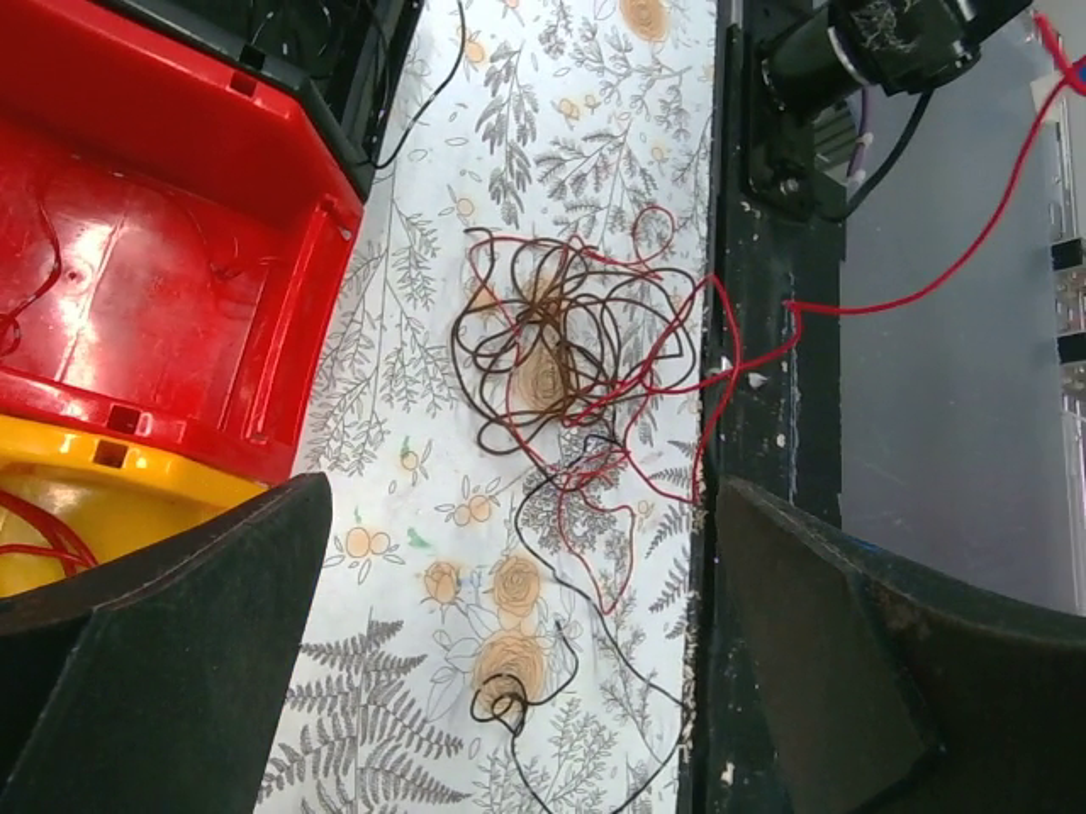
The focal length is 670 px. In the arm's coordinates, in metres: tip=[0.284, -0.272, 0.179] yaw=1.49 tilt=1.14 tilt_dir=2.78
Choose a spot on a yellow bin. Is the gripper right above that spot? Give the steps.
Yellow bin: at (104, 507)
Going straight down, the gripper lands at: (334, 513)
Error right in the image ≈ -0.084 m
Error up in the image ≈ 0.000 m
Image right, in the arm's axes = (cos(yaw), sin(yaw)) = (cos(1.49), sin(1.49)) = (0.081, 0.997)
Image up, in the arm's axes = (-sin(yaw), cos(yaw)) = (-0.997, 0.081)
Move = error right × image right + error up × image up = -0.084 × (0.081, 0.997) + 0.000 × (-0.997, 0.081) = (-0.007, -0.084) m
New position = tip + move = (0.284, -0.272) + (-0.007, -0.084) = (0.277, -0.356) m
Distance to move = √((-0.007)² + (-0.084)²) = 0.084 m
Lined up (within 0.02 m)? 0.084 ≥ 0.02, so no
